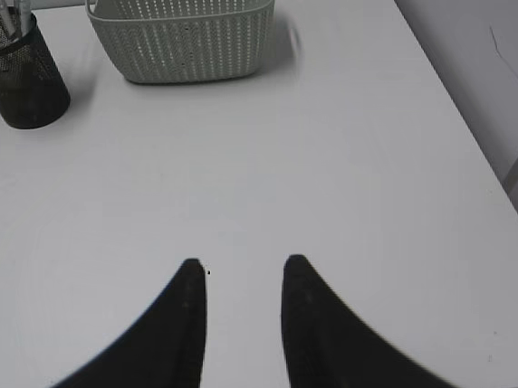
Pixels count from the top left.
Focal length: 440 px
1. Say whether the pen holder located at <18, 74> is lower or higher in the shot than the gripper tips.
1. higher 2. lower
1. higher
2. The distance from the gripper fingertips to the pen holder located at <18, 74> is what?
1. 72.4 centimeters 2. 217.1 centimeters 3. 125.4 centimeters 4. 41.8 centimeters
4. 41.8 centimeters
